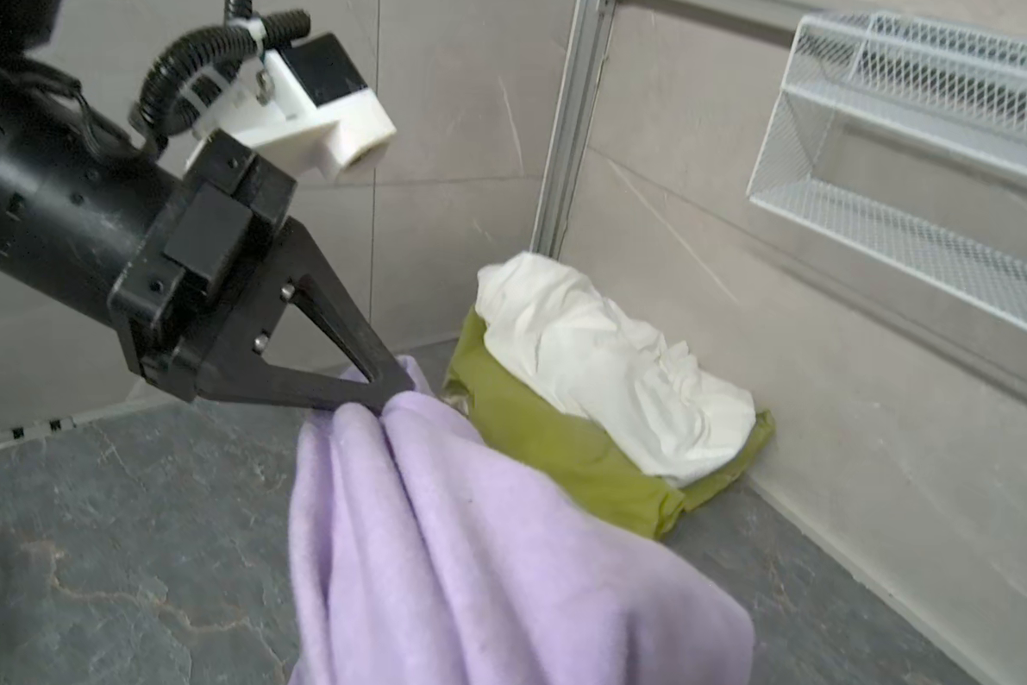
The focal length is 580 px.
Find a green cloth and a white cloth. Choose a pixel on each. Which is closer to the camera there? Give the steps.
Green cloth: at (561, 445), depth ≈ 55.7 cm
White cloth: at (596, 362), depth ≈ 61.7 cm
Compare the depths: 55.7 < 61.7
Answer: green cloth
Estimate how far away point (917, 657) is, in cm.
53.3
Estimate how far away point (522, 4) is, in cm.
68.2
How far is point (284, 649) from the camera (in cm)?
43.9
